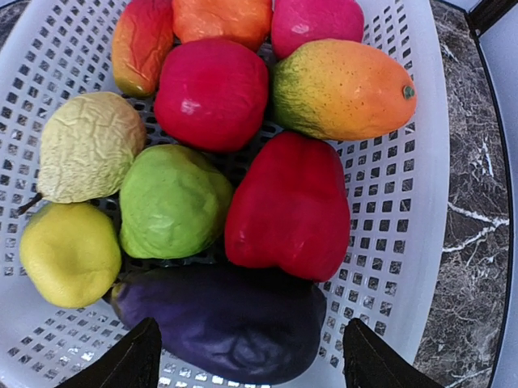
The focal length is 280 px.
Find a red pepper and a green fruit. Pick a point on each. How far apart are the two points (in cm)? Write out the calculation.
Red pepper: pixel (288, 220), depth ≈ 13.6 cm
Green fruit: pixel (175, 194), depth ≈ 14.0 cm
Difference across the image ≈ 5.9 cm
Depth difference = 14.0 − 13.6 = 0.4 cm
Total distance = √(difference across the image² + depth difference²) = √(5.9² + 0.4²) = 5.9 cm
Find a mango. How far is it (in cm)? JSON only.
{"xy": [338, 89], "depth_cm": 11.8}
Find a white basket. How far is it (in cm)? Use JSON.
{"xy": [54, 58], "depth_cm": 14.6}
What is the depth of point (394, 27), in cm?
14.9
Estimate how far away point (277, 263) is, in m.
0.137
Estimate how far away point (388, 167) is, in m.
0.142
